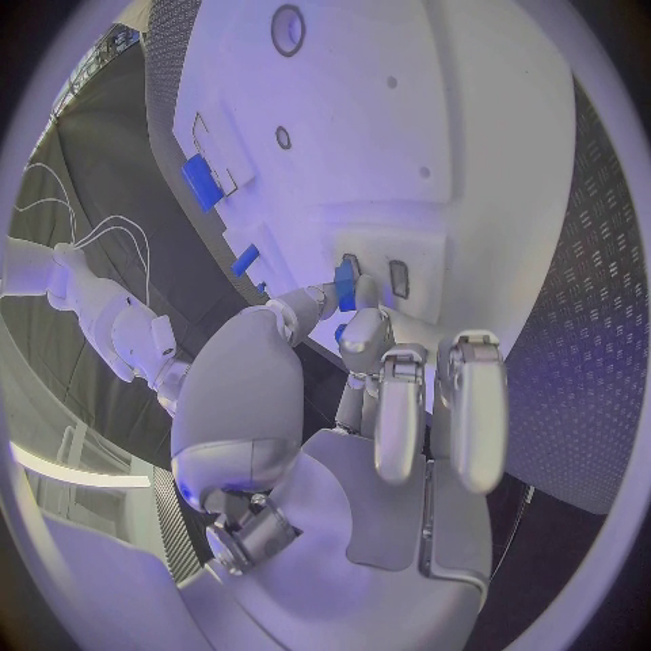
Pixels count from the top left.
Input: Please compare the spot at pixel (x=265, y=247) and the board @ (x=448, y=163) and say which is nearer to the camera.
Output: board @ (x=448, y=163)
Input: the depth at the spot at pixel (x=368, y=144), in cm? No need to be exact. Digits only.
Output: 6
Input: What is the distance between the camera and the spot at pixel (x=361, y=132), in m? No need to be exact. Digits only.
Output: 0.06
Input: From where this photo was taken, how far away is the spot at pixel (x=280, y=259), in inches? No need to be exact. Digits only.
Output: 8
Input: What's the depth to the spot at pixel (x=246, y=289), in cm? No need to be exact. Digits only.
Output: 52
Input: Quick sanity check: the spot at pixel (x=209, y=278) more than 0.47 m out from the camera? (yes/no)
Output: Yes.
